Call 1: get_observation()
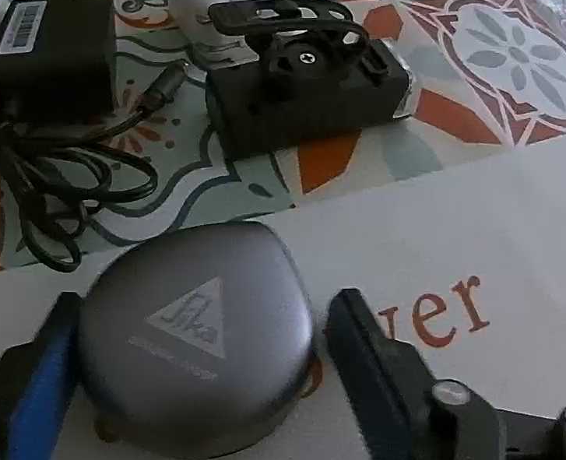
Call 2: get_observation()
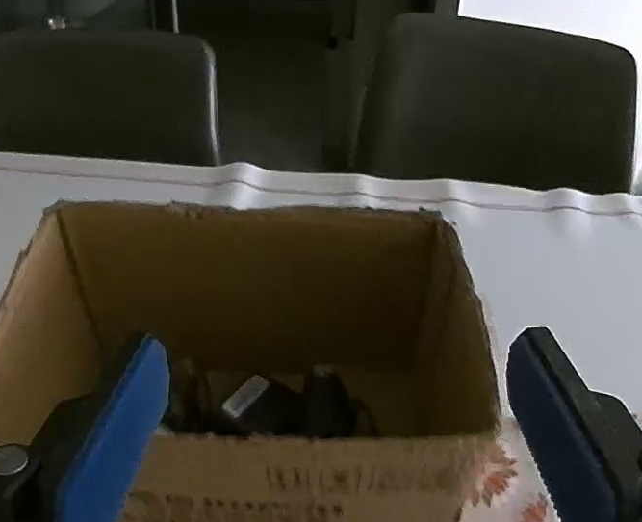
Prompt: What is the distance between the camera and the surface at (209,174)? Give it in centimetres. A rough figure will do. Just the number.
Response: 62

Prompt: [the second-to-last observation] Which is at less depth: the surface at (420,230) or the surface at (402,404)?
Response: surface at (402,404)

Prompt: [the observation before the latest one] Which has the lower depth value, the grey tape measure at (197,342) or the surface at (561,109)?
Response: grey tape measure at (197,342)

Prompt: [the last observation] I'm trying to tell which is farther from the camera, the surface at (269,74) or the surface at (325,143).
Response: surface at (269,74)

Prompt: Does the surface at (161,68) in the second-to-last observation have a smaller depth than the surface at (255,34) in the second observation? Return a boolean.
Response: true

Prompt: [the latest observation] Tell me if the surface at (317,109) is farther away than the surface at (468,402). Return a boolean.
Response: true

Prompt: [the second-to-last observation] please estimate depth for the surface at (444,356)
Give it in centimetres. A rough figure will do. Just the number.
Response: 13

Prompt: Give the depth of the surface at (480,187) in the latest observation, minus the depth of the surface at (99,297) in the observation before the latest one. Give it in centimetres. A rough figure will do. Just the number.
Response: 51

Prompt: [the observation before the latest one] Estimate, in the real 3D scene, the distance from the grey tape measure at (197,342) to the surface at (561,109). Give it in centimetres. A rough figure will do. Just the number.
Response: 18

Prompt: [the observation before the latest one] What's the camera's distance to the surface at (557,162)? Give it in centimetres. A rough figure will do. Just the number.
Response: 17

